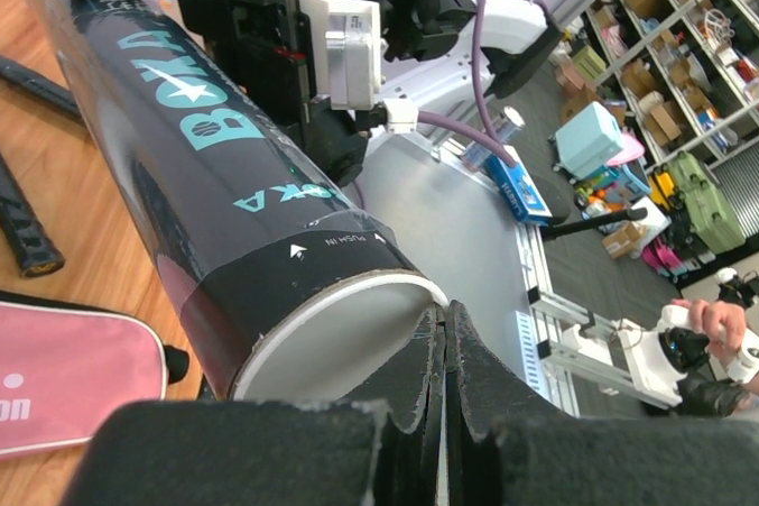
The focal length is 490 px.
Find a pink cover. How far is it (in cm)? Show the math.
Position in the image: (61, 365)
Edges: (65, 310), (65, 445)
Apparent span = 445 - 310 = 135 px
True span ≈ 10.4 cm
Distance = focal length · true span / apparent span = 490 · 10.4 / 135 = 37.7 cm
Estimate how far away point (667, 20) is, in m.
4.364
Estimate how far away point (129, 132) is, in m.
0.163
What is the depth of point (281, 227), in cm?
13.0
